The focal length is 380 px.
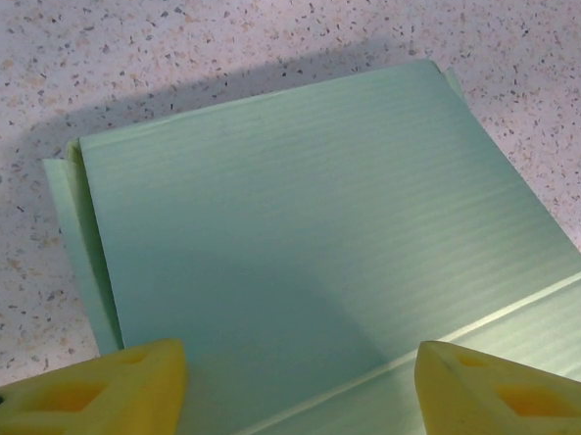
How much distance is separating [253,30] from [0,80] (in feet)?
0.369

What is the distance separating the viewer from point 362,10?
0.204 metres

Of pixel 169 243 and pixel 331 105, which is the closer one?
pixel 169 243

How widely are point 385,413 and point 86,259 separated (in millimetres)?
95

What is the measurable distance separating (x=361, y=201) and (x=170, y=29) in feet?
0.414

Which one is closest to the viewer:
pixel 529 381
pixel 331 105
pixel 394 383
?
pixel 529 381

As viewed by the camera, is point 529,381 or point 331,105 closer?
point 529,381

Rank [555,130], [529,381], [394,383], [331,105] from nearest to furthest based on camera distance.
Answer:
[529,381] → [394,383] → [331,105] → [555,130]

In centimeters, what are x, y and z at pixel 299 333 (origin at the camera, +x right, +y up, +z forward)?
(0.2, -3.2, 10.4)

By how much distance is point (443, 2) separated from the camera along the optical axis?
0.217 m

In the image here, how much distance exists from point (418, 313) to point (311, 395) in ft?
0.127

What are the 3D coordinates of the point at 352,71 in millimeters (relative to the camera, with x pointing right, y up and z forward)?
(32, 76, 197)

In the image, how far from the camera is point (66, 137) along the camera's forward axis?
0.530ft

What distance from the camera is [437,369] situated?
0.261 ft

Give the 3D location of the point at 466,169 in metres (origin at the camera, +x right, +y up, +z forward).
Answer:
(0.064, 0.017, 0.137)

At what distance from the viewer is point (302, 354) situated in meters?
0.102

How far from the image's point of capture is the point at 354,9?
0.667 ft

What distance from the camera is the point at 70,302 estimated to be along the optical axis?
0.499ft

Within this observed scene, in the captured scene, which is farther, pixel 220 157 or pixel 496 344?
pixel 220 157

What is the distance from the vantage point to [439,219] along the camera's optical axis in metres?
0.126

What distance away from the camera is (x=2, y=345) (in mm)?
145

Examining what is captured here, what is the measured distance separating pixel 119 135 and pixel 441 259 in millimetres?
113
